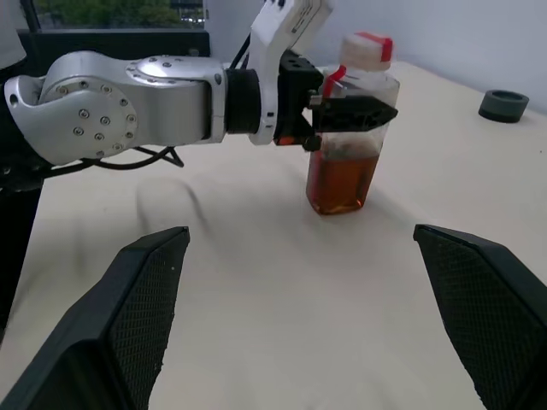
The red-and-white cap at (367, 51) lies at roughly 25cm from the camera.
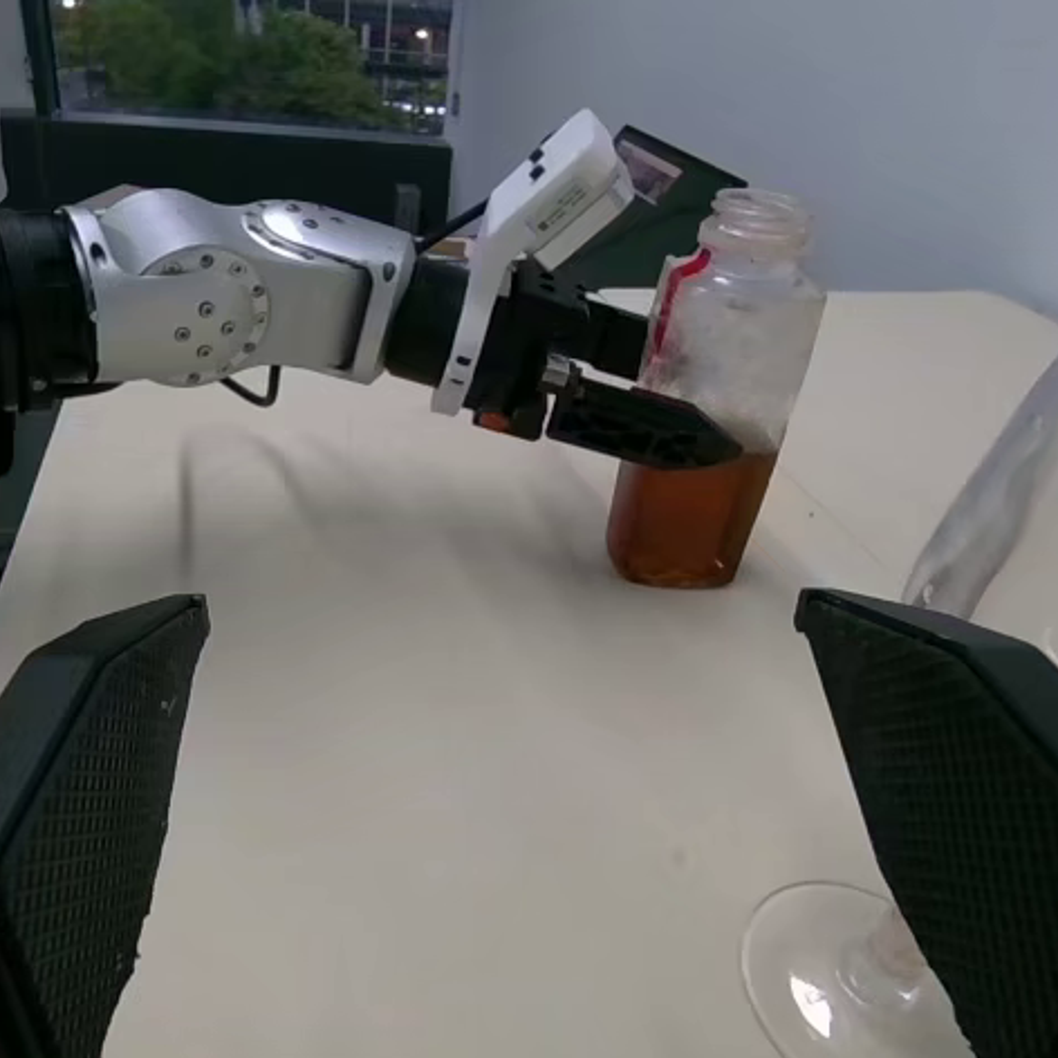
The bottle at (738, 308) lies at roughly 31cm from the camera.
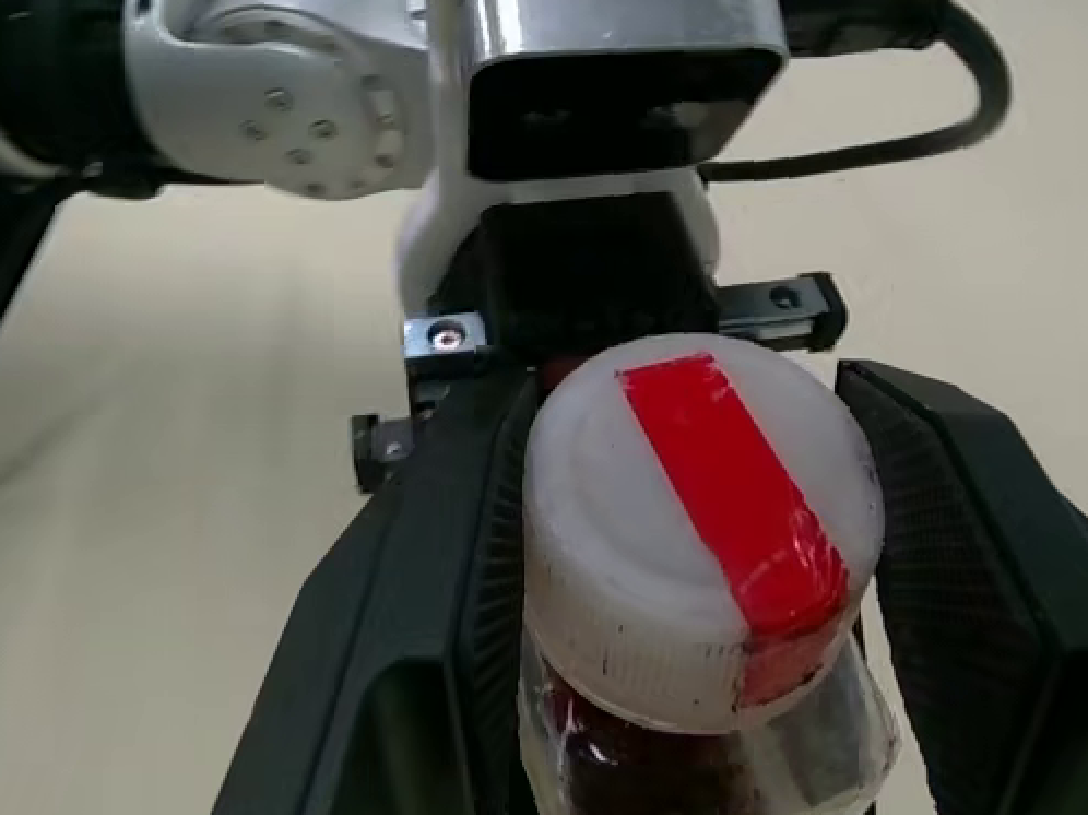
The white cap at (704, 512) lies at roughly 8cm from the camera.
